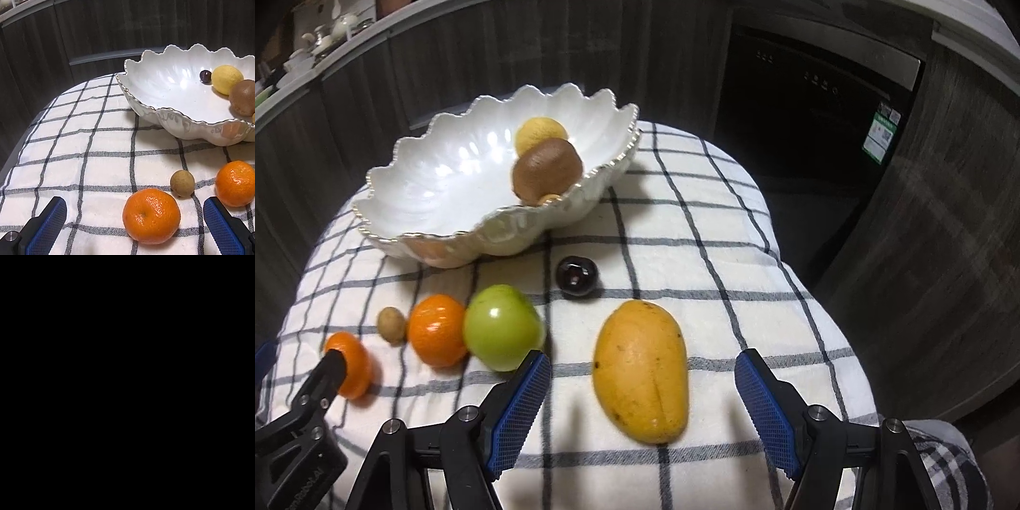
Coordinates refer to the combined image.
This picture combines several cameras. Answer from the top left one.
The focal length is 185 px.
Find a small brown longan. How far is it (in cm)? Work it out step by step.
Location: (181, 183)
Edge pixels: (182, 169), (182, 198)
Span in the image = 198 − 169 = 29 px
True span ≈ 2.9 cm
Depth = focal length × true span / span in the image = 185 × 2.9 / 29 = 18.5 cm
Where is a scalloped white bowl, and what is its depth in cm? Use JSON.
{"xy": [166, 118], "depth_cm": 18.3}
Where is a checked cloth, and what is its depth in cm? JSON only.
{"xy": [83, 154], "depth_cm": 24.2}
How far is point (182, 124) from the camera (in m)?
0.179
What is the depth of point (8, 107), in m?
0.853
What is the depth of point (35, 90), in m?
0.940
